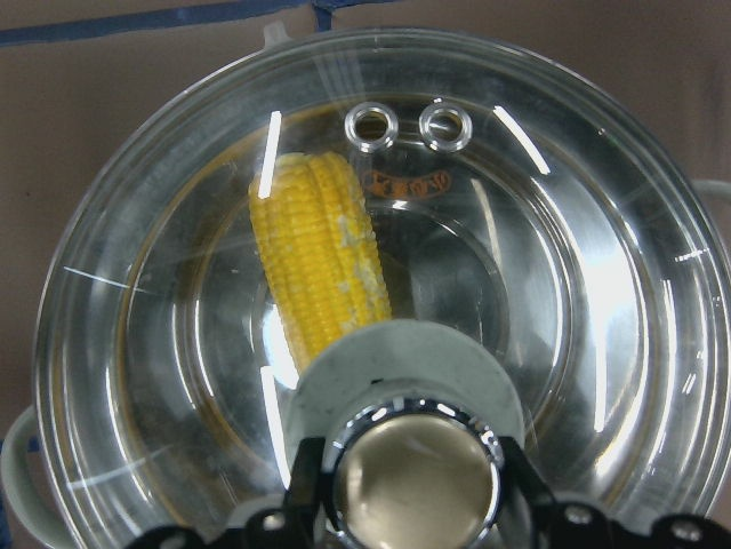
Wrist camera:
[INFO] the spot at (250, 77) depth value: 18 centimeters
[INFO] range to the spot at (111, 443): 20 centimeters
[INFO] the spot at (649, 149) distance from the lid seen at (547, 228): 6 centimeters
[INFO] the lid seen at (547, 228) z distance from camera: 24 centimeters
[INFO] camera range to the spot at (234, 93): 18 centimeters
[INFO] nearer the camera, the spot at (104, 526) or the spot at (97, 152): the spot at (104, 526)
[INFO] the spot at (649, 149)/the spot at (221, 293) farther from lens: the spot at (221, 293)
